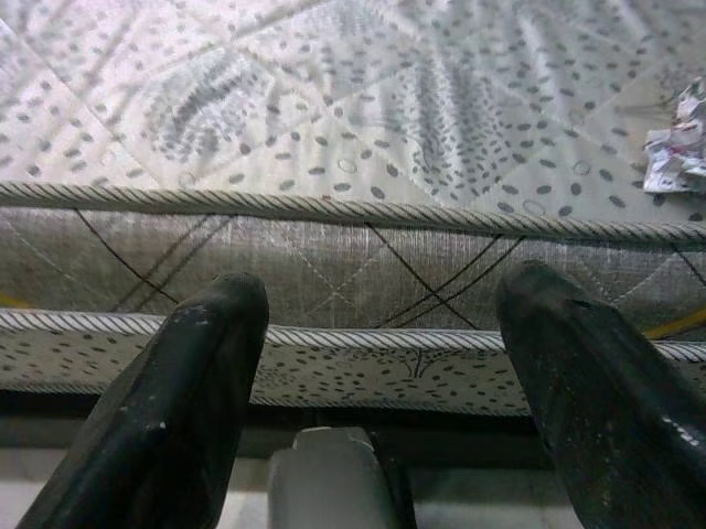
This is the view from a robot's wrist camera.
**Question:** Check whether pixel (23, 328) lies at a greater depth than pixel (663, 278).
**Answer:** Yes.

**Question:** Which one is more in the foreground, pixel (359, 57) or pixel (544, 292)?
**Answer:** pixel (544, 292)

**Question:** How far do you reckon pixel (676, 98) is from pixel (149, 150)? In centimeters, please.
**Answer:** 31.6

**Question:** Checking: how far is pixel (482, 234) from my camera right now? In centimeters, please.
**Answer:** 22.3

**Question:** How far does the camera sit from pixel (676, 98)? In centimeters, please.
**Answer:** 27.7

